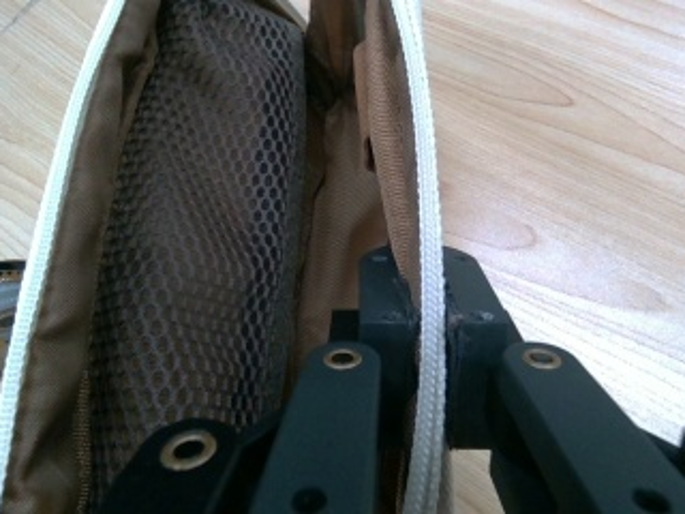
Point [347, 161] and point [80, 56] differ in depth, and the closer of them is point [347, 161].
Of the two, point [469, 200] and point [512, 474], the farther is point [469, 200].
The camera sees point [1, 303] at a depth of 19.7 cm.
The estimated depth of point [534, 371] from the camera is 6.7 cm.
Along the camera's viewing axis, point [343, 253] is 19.5 cm out.
